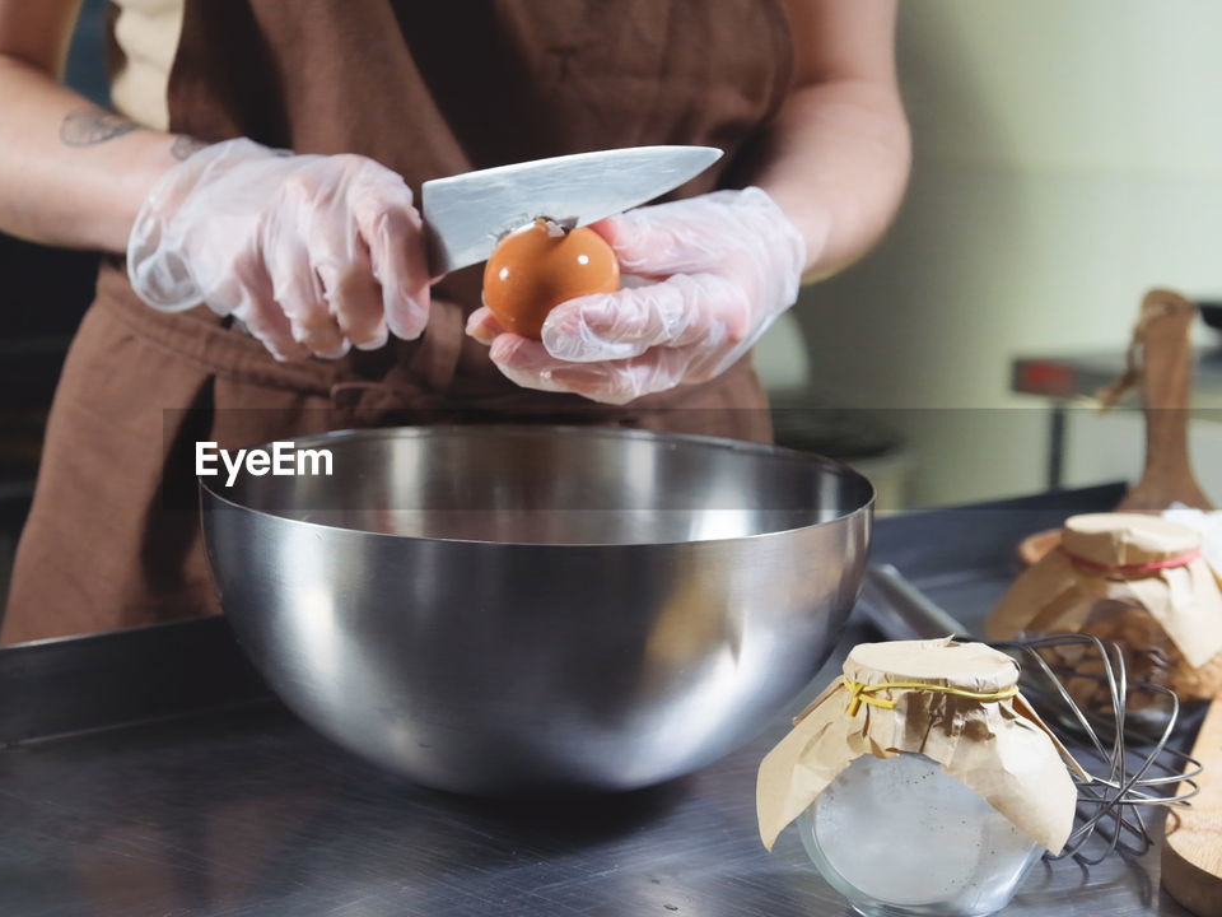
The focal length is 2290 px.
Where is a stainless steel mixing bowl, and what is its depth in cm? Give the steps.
Location: (539, 597)
Endpoints: (225, 597), (856, 587)
Apparent size = sqrt((856 - 225)^2 + (597 - 587)^2) = 631 px
True size ≈ 21.7 cm
Depth = focal length * true size / apparent size = 2290 * 21.7 / 631 = 78.8 cm
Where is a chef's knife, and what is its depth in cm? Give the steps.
Location: (546, 196)
Endpoints: (425, 229), (719, 150)
Apparent size = sqrt((719 - 425)^2 + (229 - 150)^2) = 304 px
True size ≈ 11.5 cm
Depth = focal length * true size / apparent size = 2290 * 11.5 / 304 = 86.6 cm
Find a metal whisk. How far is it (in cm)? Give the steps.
Location: (1092, 731)
Endpoints: (877, 564), (1183, 806)
Apparent size = sqrt((1183 - 877)^2 + (806 - 564)^2) = 390 px
True size ≈ 15.3 cm
Depth = focal length * true size / apparent size = 2290 * 15.3 / 390 = 89.8 cm
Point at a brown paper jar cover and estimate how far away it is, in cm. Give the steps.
Location: (931, 732)
Endpoints: (772, 749), (1068, 753)
Apparent size = sqrt((1068 - 772)^2 + (753 - 749)^2) = 296 px
True size ≈ 9.4 cm
Depth = focal length * true size / apparent size = 2290 * 9.4 / 296 = 72.7 cm
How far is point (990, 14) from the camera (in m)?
1.180
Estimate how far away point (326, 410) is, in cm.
101.3
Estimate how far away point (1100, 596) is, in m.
0.907
